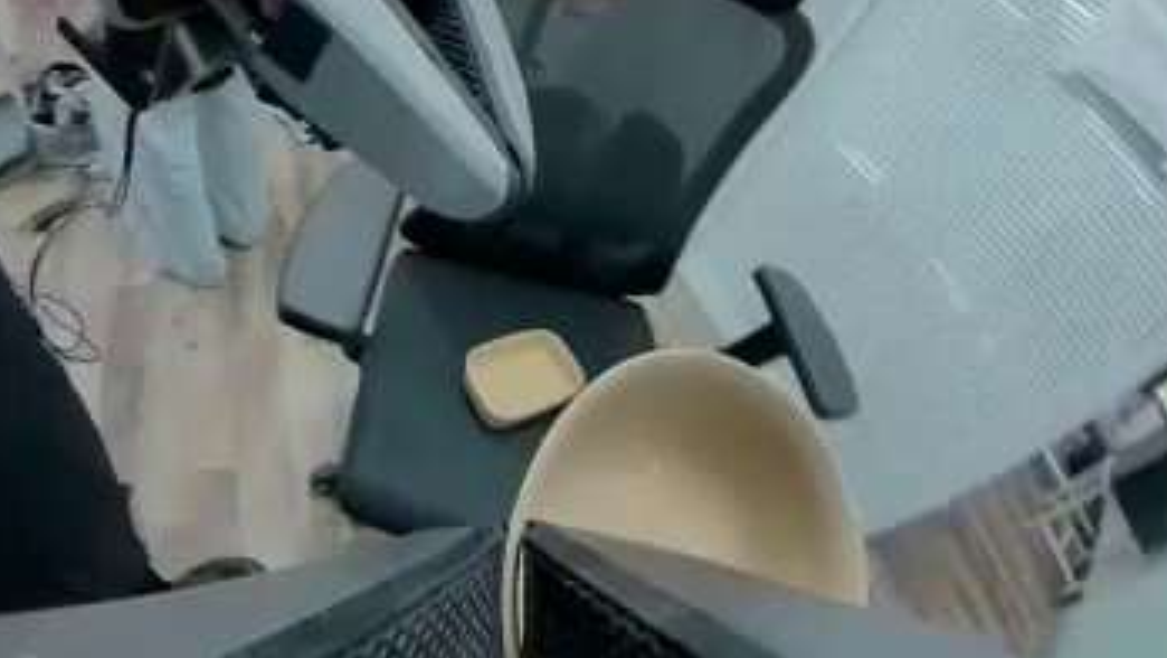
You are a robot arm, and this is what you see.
true width of the plate	125 millimetres
farther item, the plate vs the bowl	the plate
